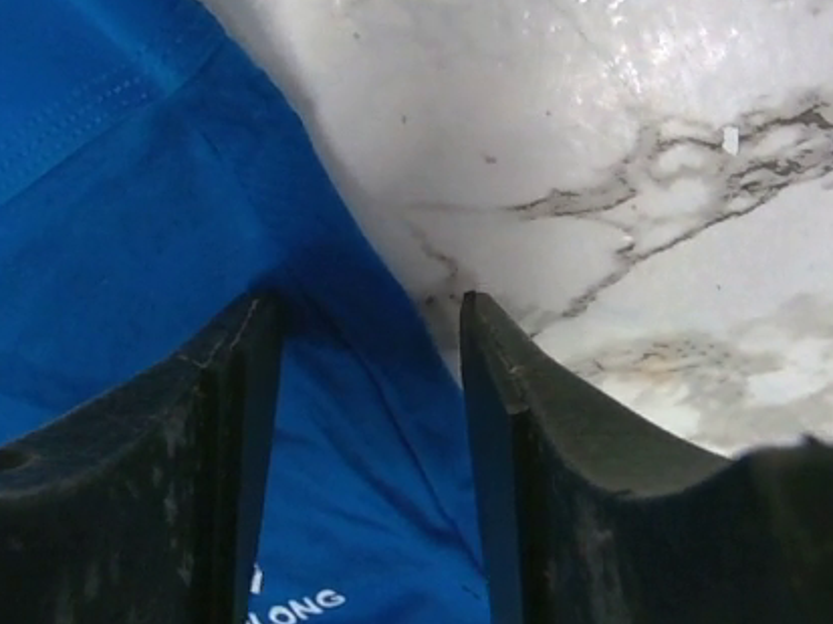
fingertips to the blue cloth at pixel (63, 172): 6.0 centimetres
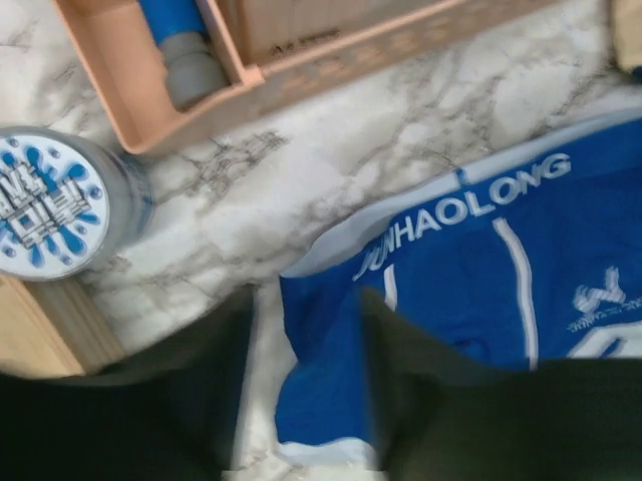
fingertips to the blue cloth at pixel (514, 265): 19.2 centimetres
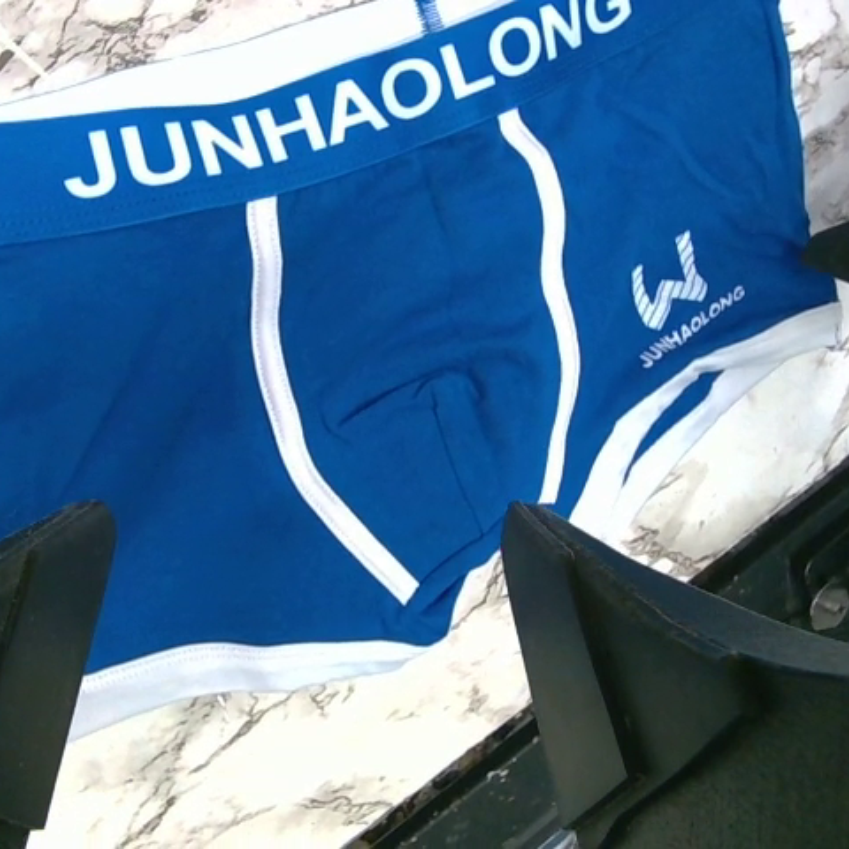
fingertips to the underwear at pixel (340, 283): 10.1 centimetres
